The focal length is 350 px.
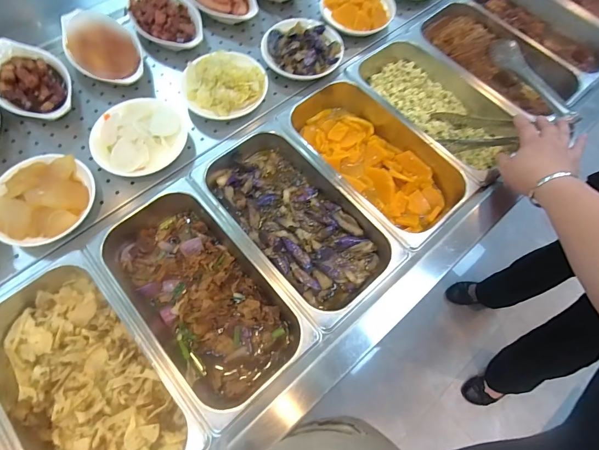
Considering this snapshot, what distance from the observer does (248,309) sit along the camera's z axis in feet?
1.662

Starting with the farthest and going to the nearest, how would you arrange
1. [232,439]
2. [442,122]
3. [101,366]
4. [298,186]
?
[442,122] > [298,186] > [101,366] > [232,439]

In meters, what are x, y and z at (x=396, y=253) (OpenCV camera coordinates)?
(0.142, 0.041, 0.509)

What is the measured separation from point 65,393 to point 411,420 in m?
1.199

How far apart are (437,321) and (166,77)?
124.4 centimetres

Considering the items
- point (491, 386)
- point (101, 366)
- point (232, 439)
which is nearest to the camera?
point (232, 439)

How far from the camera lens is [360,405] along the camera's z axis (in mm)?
1241

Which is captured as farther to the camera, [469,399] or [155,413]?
[469,399]

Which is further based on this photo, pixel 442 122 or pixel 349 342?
pixel 442 122

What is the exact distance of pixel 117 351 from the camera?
19.05 inches

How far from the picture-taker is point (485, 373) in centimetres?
127.8

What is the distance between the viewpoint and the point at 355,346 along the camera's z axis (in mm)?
445

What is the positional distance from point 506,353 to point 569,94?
0.917 m

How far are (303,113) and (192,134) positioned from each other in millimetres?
210

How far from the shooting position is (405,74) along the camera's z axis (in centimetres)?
70.1

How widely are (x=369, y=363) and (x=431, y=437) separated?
330 millimetres

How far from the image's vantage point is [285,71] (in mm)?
623

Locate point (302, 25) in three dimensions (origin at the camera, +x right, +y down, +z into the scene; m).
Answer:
(0.006, -0.368, 0.640)

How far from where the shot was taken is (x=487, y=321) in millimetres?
1402

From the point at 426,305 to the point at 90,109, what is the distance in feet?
4.124

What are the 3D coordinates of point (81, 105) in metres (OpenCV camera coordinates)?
(-0.373, -0.205, 0.593)

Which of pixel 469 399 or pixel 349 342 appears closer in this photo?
pixel 349 342

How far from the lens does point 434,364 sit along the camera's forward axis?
1316mm
